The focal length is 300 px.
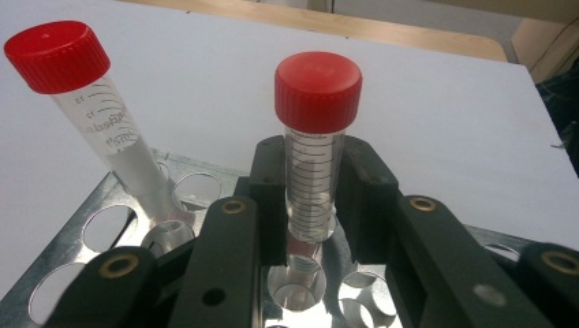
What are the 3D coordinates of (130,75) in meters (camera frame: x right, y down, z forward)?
(-0.155, -0.086, 0.288)

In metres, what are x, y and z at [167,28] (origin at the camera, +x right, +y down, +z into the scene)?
(-0.144, -0.161, 0.349)

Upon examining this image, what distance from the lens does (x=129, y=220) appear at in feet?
0.353

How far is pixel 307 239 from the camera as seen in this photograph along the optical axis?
95 mm

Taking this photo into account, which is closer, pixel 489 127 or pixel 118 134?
pixel 118 134

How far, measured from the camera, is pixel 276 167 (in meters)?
0.084

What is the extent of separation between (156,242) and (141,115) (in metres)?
0.192

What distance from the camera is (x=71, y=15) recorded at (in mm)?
358

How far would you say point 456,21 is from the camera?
1.942 metres

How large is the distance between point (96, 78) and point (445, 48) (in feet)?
1.355

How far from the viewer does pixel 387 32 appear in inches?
15.78

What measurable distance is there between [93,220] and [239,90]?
0.194m

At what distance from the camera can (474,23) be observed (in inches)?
75.79

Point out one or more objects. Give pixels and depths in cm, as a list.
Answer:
- red-capped tube [314, 137]: 7.3 cm

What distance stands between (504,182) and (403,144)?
7.8 centimetres

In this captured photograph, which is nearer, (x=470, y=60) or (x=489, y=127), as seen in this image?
(x=489, y=127)

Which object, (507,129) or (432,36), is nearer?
(507,129)

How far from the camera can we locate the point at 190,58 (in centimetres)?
31.1
